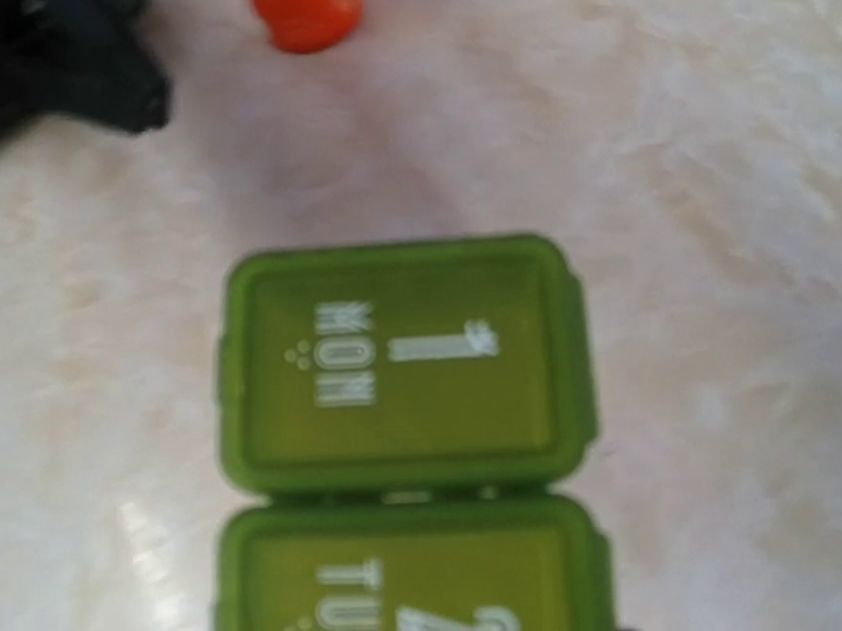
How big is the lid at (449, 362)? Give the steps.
Physical size ≈ 4.1 cm
Endpoints: (219, 373), (587, 357)
Apparent size = √((587 − 219)² + (373 − 357)²) = 368 px
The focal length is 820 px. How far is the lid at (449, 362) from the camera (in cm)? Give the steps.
Distance = focal length × physical size / apparent size = 820 × 4.1 / 368 = 9.1 cm
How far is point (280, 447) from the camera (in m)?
0.09
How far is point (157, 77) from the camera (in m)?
0.17
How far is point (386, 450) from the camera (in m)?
0.08
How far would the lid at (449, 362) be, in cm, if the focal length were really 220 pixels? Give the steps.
Distance = focal length × physical size / apparent size = 220 × 4.1 / 368 = 2.5 cm
